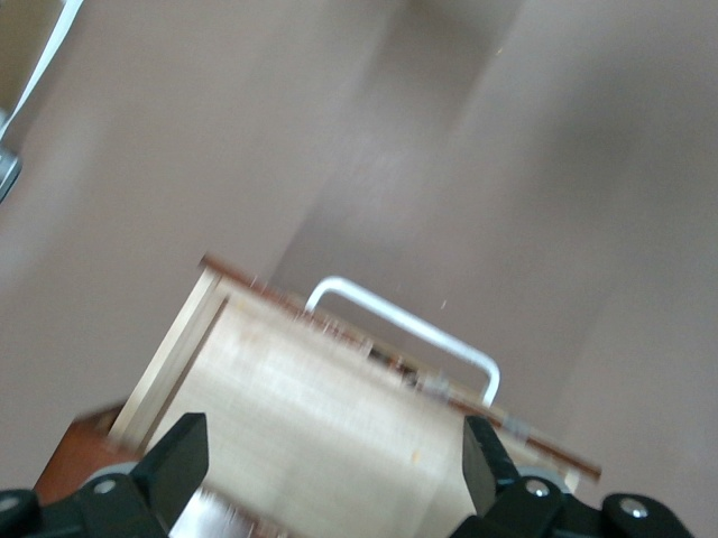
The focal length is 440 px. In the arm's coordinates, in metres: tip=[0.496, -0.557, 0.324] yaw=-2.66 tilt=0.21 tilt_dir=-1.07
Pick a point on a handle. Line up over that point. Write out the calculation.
Handle: at (370, 302)
Going straight down, the gripper lands at: (352, 376)
Gap right in the picture ≈ 0.017 m
Gap up in the picture ≈ 0.071 m
Picture right, in the arm's axes = (cos(yaw), sin(yaw)) = (cos(-2.66), sin(-2.66)) = (-0.886, -0.463)
Picture up, in the arm's axes = (-sin(yaw), cos(yaw)) = (0.463, -0.886)
Move = gap right × picture right + gap up × picture up = 0.017 × (-0.886, -0.463) + 0.071 × (0.463, -0.886) = (0.018, -0.071) m
Goal = tip + move = (0.496, -0.557) + (0.018, -0.071) = (0.514, -0.628) m
Distance to move = √(0.018² + (-0.071)²) = 0.073 m
Lined up to begin with (within 0.02 m)? 0.073 ≥ 0.02, so no
